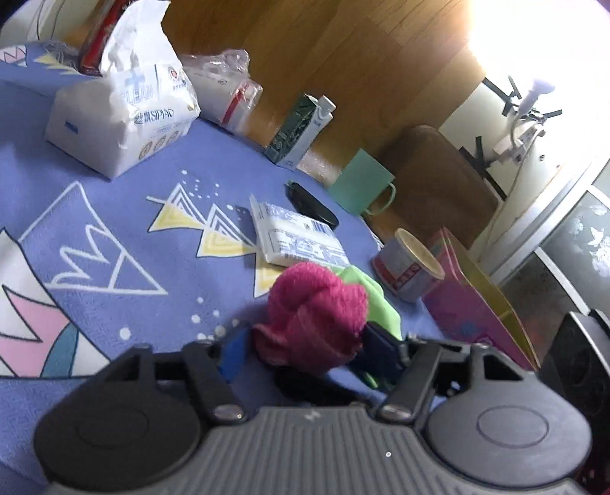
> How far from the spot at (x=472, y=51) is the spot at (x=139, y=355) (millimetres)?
660
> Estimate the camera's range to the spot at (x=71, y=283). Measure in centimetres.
9.8
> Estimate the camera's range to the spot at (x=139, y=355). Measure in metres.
0.079
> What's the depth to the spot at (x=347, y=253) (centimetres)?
31.9
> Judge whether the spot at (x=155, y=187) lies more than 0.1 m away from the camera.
Yes.
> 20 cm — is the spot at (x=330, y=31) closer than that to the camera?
No.
